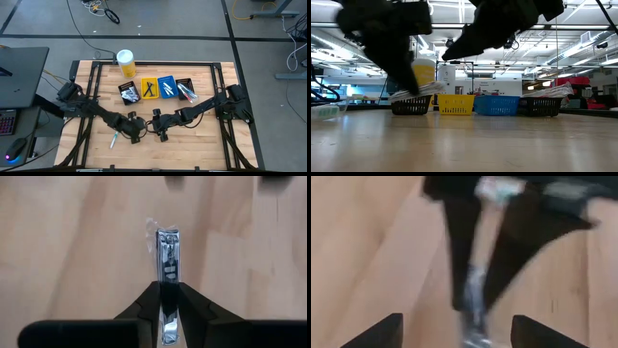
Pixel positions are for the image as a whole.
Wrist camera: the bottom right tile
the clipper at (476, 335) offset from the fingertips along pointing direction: 39 millimetres
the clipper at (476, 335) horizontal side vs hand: Right
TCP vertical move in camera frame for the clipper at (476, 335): Down
